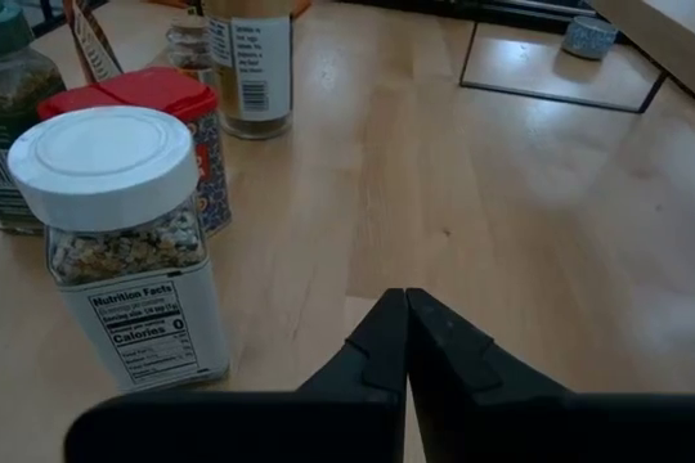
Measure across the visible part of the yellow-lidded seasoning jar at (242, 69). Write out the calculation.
True size ~ 5.2 cm
Opposite edges: (214, 69), (291, 69)
Size in the image = 291 - 214 = 77 px
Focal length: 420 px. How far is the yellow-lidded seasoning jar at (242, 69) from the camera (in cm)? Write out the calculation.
Depth = focal length * true size / size in the image = 420 * 5.2 / 77 = 28.4 cm
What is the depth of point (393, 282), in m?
0.230
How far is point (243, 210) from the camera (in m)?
0.258
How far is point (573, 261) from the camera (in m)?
0.262
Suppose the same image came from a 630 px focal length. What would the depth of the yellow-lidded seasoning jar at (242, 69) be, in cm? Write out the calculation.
Depth = focal length * true size / size in the image = 630 * 5.2 / 77 = 42.5 cm
